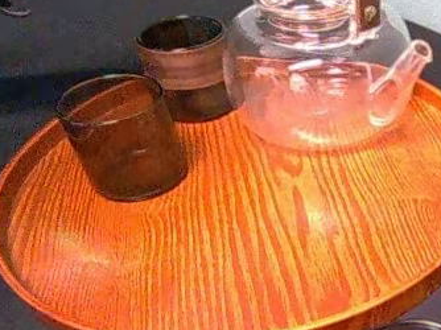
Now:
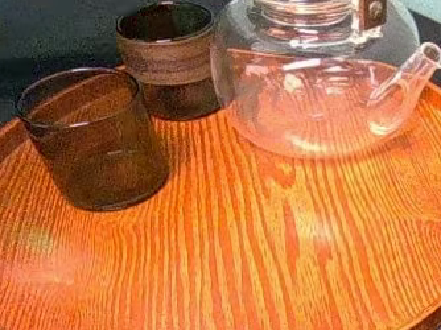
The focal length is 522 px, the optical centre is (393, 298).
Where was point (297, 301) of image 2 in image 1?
[309, 270]
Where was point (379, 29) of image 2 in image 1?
[374, 31]
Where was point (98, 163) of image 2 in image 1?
[126, 159]
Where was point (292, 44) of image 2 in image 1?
[296, 47]
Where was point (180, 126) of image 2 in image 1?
[195, 127]
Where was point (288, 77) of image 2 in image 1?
[294, 77]
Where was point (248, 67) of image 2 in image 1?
[258, 69]
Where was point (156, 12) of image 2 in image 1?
[172, 25]
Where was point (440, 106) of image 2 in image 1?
[432, 101]
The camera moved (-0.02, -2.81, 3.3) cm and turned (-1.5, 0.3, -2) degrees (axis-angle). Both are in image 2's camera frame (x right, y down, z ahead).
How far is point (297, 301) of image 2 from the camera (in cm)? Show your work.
Match in image 1: (309, 270)
Lens distortion: small
Corrected for the turn = (309, 270) rotated by (1.5, -0.3, 2) degrees = (307, 253)
Disparity in y = 253 - 301 = -48 px
Pixels from centre = 253 - 298 = -45 px
Depth = (focal length * move down - pixels from centre * move ahead) / disparity = (522 * (-2.81) - (-45) * 3.3) / (-48) = (-1466.82 - (-148.5)) / (-48) = -1318.32 / (-48) = 27.5 cm
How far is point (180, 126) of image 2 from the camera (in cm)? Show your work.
Match in image 1: (195, 127)
Lens distortion: small
Corrected for the turn = (195, 127) rotated by (1.5, -0.3, 2) degrees = (196, 104)
Disparity in y = 104 - 126 = -22 px
Pixels from centre = 104 - 298 = -194 px
Depth = (focal length * move down - pixels from centre * move ahead) / disparity = (522 * (-2.81) - (-194) * 3.3) / (-22) = (-1466.82 - (-640.2)) / (-22) = -826.62 / (-22) = 37.6 cm
